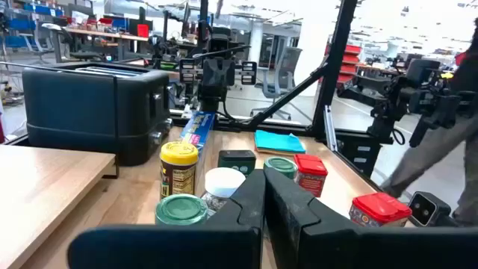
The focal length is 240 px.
Input: If the two objects were slid sideways until they lined up along the camera's line of sight, which would be blocked from view, the yellow-lidded jar at <180, 154> or the green-lidded jar at <181, 208>?
Output: the yellow-lidded jar
Input: A robot reported the green-lidded jar at <181, 208> as the more distant object compared with the yellow-lidded jar at <180, 154>. Was that report accurate?
Output: no
